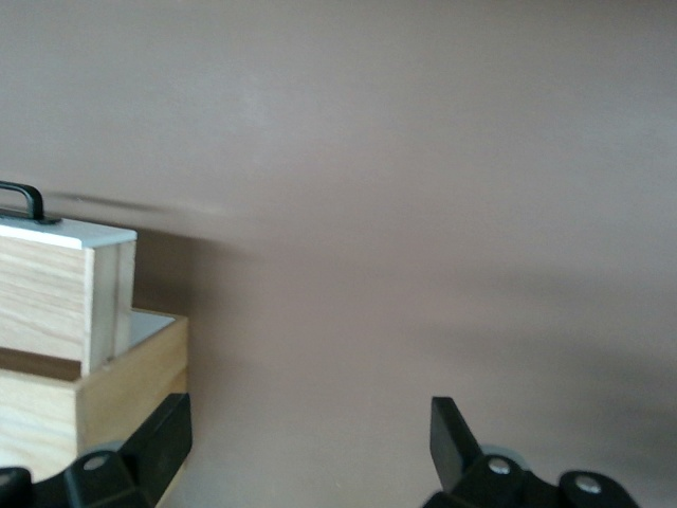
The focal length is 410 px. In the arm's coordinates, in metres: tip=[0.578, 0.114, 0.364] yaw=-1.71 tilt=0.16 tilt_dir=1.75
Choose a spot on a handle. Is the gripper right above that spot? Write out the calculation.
Handle: at (34, 214)
Spot straight below the gripper: (374, 255)
Gap right in the picture ≈ -0.338 m
Gap up in the picture ≈ 0.063 m
Picture right, in the arm's axes = (cos(yaw), sin(yaw)) = (cos(-1.71), sin(-1.71)) = (-0.139, -0.990)
Picture up, in the arm's axes = (-sin(yaw), cos(yaw)) = (0.990, -0.139)
Move = gap right × picture right + gap up × picture up = -0.338 × (-0.139, -0.990) + 0.063 × (0.990, -0.139) = (0.109, 0.326) m
Target = tip + move = (0.578, 0.114) + (0.109, 0.326) = (0.687, 0.440) m
Distance to move = √(0.109² + 0.326²) = 0.344 m
Lined up (within 0.02 m)? 0.344 ≥ 0.02, so no
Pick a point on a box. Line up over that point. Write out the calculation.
Box: at (67, 272)
Spot straight below the gripper: (374, 255)
Gap right in the picture ≈ -0.336 m
Gap up in the picture ≈ -0.005 m
Picture right, in the arm's axes = (cos(yaw), sin(yaw)) = (cos(-1.71), sin(-1.71)) = (-0.139, -0.990)
Picture up, in the arm's axes = (-sin(yaw), cos(yaw)) = (0.990, -0.139)
Move = gap right × picture right + gap up × picture up = -0.336 × (-0.139, -0.990) + (-0.005) × (0.990, -0.139) = (0.042, 0.333) m
Target = tip + move = (0.578, 0.114) + (0.042, 0.333) = (0.620, 0.447) m
Distance to move = √(0.042² + 0.333²) = 0.336 m
Lined up already (within 0.02 m)? 0.336 ≥ 0.02, so no
